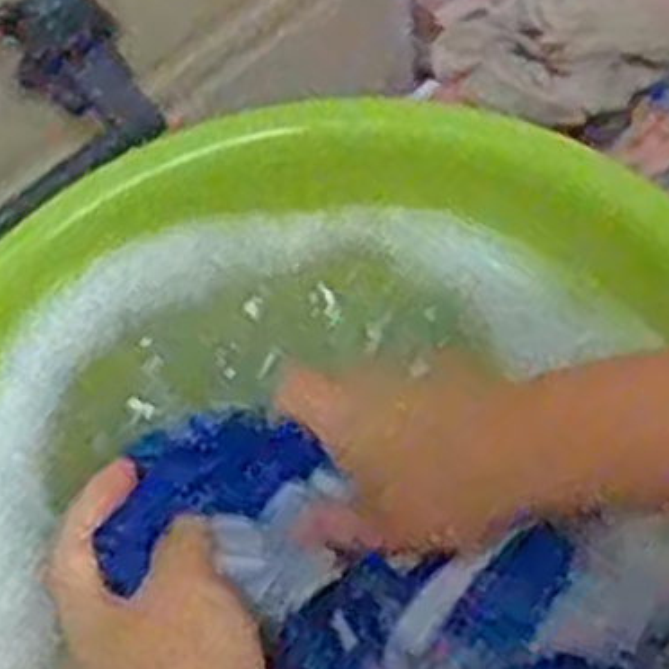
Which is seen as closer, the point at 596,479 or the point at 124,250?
the point at 596,479

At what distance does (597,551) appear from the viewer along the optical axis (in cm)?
47.6

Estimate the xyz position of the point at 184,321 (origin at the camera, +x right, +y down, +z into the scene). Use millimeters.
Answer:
(-58, -5, 542)

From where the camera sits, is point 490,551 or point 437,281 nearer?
point 490,551

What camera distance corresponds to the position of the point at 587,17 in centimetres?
80.4

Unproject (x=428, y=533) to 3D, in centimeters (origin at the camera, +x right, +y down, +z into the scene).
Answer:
(3.5, 7.3, 50.3)

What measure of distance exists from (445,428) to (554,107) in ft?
1.100

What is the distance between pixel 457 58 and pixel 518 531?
38.2cm

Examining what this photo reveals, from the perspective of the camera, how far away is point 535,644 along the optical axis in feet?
1.551

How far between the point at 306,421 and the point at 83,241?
0.109 metres

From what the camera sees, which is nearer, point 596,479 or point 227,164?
point 596,479

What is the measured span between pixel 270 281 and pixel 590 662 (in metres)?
0.193

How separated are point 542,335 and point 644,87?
33.7 cm

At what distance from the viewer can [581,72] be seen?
0.803 metres

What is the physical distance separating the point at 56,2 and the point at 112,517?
0.674 ft

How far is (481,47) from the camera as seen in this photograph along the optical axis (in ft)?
2.583

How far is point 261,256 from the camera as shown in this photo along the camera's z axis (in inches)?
21.58

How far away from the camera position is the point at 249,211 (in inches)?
21.41

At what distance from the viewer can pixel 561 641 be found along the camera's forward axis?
47.0 cm

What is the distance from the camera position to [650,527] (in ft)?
1.541

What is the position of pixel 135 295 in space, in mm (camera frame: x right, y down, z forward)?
(-75, -15, 535)
